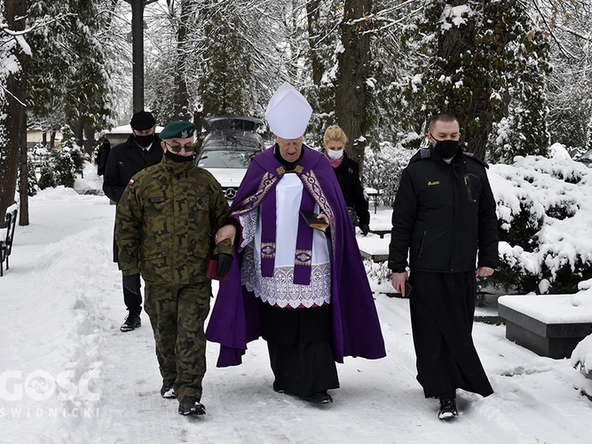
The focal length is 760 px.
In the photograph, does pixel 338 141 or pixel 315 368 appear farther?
pixel 338 141

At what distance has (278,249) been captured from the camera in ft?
17.5

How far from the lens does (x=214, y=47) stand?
961 inches

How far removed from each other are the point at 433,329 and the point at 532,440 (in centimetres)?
103

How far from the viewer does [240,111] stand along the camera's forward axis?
2581cm

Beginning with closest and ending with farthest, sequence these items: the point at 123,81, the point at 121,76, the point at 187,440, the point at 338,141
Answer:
the point at 187,440 < the point at 338,141 < the point at 121,76 < the point at 123,81

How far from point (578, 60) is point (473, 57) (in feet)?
11.3

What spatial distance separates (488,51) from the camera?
939 cm

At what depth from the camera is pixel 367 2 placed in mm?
14528

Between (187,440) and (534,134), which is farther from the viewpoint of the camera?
(534,134)

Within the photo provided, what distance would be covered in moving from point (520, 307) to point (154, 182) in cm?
345

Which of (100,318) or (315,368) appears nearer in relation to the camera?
(315,368)

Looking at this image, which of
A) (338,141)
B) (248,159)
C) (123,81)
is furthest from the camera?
(123,81)

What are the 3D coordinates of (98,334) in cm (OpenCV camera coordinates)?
(-186, 106, 716)

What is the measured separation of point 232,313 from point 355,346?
92cm

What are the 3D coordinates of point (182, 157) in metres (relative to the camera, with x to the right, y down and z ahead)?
(-0.76, -0.43, 5.11)

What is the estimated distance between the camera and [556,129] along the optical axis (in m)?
38.8

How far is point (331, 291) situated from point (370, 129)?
18535 mm

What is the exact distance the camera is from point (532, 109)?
22.7m

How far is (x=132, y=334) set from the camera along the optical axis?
742 centimetres

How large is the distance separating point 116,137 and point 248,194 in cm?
4460

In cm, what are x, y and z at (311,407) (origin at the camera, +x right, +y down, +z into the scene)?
(11, 130, 534)

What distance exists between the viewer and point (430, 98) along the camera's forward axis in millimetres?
9930
